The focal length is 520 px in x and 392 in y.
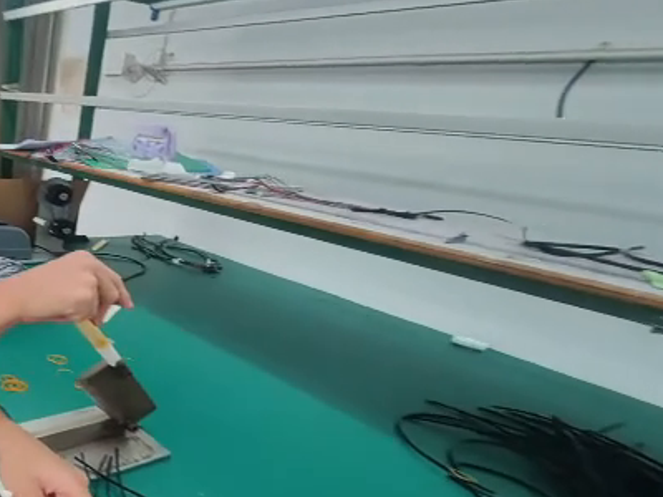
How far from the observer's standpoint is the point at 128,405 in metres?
0.612

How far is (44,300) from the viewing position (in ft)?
1.288

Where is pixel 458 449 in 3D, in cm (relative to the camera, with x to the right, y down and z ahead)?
(19.9, 42.7, 95.3)

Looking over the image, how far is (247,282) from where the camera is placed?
5.564 feet

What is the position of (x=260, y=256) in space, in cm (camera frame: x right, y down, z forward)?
(-22.4, 2.4, 200.3)

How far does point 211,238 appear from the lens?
6.887 feet

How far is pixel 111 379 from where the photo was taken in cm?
55.9

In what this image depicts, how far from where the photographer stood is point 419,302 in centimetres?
187.6

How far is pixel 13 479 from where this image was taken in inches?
14.25

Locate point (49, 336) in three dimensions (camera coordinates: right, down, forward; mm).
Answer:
(-450, 186, 814)

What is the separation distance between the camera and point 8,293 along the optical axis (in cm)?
39.2

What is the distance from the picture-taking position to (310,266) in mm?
1978
